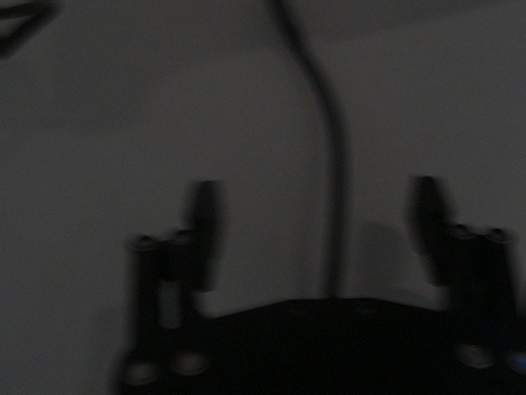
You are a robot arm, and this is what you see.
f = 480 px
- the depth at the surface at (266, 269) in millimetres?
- Roughly 230 millimeters from the viewpoint.
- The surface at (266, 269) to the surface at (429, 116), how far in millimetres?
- It's about 120 millimeters.
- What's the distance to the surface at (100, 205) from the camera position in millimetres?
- 253 millimeters or so.
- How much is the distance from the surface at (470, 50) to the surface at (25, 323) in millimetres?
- Around 271 millimeters, point to point.
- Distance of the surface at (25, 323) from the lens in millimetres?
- Somewhere near 232 millimeters.
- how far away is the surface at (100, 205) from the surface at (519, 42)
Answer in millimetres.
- It comes to 252 millimeters.
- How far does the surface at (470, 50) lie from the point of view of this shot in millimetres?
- 265 millimeters, roughly.
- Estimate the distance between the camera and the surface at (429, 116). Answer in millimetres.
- The depth is 252 millimeters.
